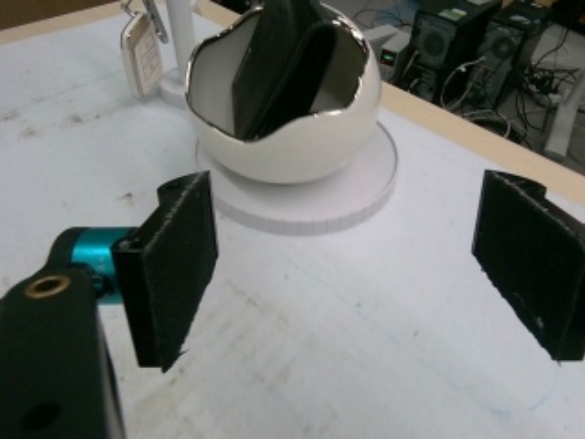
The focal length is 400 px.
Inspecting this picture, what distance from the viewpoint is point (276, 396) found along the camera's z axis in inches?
8.25

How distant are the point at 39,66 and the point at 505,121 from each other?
154.8cm

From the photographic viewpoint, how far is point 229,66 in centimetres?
29.8

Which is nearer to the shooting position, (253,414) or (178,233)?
(178,233)

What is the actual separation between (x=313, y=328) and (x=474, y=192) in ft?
0.60

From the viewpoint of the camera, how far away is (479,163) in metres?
0.35

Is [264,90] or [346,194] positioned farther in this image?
[346,194]

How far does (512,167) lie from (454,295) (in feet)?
0.60

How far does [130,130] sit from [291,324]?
233mm

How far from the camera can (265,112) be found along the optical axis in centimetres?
23.7

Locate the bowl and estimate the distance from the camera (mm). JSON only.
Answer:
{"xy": [291, 152], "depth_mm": 241}

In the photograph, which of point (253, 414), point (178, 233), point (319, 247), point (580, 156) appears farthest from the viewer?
point (580, 156)

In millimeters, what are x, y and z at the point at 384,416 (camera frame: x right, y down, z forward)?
(48, 102, 203)

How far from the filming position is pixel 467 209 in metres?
0.31

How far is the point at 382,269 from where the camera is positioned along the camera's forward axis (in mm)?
266

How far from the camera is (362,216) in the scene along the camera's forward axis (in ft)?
0.95

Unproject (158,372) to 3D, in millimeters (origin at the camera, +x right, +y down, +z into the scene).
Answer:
(-71, 81, 214)

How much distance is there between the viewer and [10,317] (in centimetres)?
6.3
